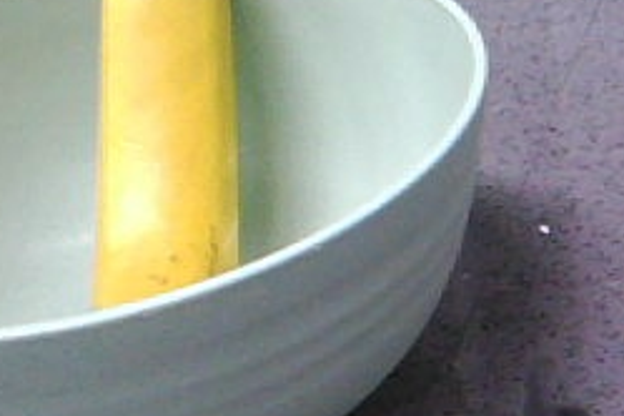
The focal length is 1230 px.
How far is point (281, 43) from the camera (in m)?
0.404
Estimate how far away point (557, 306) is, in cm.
38.1
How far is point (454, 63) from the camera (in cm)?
34.2
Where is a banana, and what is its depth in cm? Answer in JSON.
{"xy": [166, 101], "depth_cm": 35.6}
